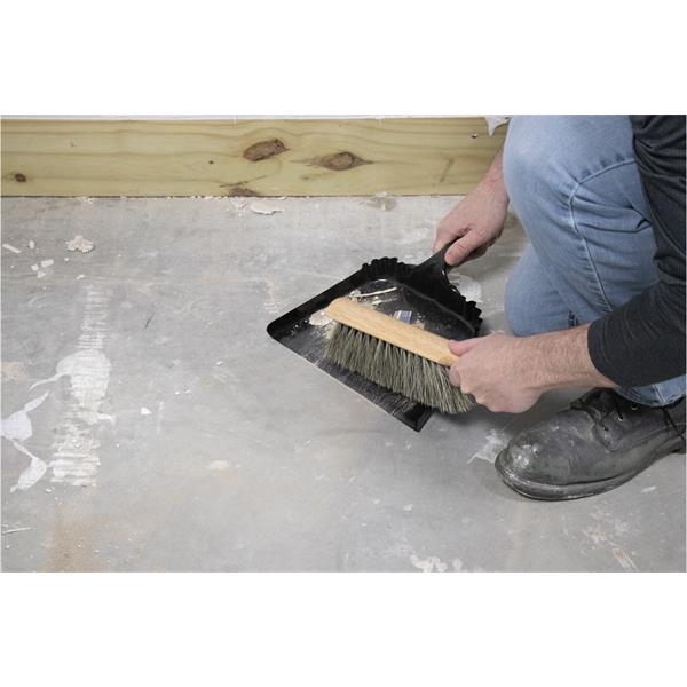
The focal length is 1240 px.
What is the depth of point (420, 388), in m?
1.815
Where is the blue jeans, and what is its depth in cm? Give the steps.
Pixel: (579, 228)
Endpoints: (557, 118), (623, 395)
Size in pixels = √((623 - 557)² + (395 - 118)²) = 285 px
Actual size ≈ 37.8 cm
Distance = focal length × actual size / size in pixels = 1240 × 37.8 / 285 = 164.5 cm
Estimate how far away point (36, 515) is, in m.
1.731
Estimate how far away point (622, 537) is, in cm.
171.7
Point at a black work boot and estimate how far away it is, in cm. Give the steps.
Pixel: (590, 447)
Endpoints: (500, 474), (684, 417)
Size in pixels = √((684 - 500)² + (474 - 417)²) = 193 px
Actual size ≈ 27.3 cm
Distance = focal length × actual size / size in pixels = 1240 × 27.3 / 193 = 175.4 cm
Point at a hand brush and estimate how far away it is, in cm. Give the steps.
Pixel: (394, 355)
Endpoints: (325, 312), (474, 403)
Size in pixels = √((474 - 325)² + (403 - 312)²) = 175 px
Actual size ≈ 25.7 cm
Distance = focal length × actual size / size in pixels = 1240 × 25.7 / 175 = 182.1 cm
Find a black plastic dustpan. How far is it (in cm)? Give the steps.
Pixel: (391, 299)
Endpoints: (287, 347), (473, 301)
Size in pixels = √((473 - 287)² + (347 - 301)²) = 192 px
Actual size ≈ 30.5 cm
Distance = focal length × actual size / size in pixels = 1240 × 30.5 / 192 = 197.0 cm
